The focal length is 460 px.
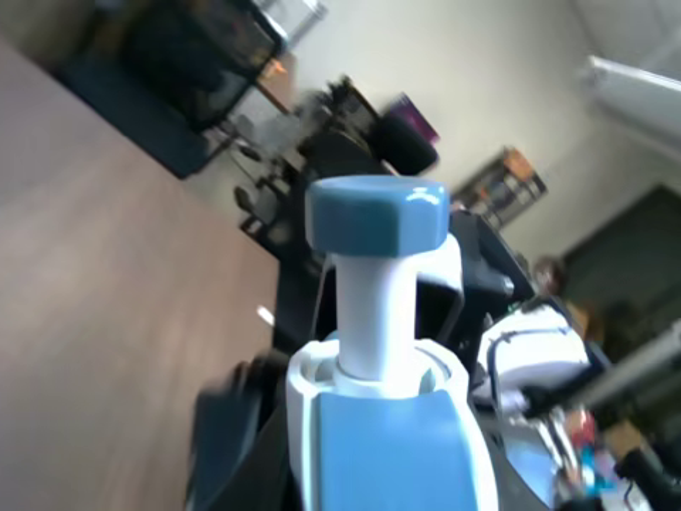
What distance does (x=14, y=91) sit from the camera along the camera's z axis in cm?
70.2

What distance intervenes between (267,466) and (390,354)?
2.6 centimetres

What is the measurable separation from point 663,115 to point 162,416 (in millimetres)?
3970

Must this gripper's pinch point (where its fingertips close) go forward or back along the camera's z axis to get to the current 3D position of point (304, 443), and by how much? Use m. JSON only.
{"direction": "back", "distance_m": 0.032}

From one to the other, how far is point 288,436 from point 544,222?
4.67 meters

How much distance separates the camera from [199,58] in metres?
1.87

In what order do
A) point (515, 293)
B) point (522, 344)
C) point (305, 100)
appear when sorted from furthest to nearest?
point (305, 100) → point (522, 344) → point (515, 293)

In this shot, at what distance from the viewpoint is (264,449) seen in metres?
0.07

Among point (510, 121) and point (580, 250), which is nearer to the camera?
point (510, 121)

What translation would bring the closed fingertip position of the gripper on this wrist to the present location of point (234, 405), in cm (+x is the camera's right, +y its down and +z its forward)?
(-4.1, 1.6, 6.6)

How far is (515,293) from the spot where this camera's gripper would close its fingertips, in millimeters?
161

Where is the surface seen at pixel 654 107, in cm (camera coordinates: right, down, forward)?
(233.3, -110.1, 330.0)

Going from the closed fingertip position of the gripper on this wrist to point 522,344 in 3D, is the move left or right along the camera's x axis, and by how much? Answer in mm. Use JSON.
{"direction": "right", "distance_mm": 151}

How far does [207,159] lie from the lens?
1895mm

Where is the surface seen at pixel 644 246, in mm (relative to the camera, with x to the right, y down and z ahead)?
(2735, -83, 4001)

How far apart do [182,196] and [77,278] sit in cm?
35.7

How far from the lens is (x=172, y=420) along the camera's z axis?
1.678ft

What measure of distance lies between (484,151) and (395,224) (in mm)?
4231

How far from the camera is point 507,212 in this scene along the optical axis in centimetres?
421.9

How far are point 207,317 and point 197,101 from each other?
4.905ft

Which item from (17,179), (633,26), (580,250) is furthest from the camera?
(580,250)

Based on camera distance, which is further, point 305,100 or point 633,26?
point 633,26

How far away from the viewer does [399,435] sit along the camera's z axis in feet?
0.21

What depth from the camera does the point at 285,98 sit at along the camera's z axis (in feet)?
8.19

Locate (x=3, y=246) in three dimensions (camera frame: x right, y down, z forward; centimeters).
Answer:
(-36.0, -1.0, 50.3)

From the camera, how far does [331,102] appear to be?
9.665 ft

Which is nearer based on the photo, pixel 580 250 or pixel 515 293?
pixel 515 293
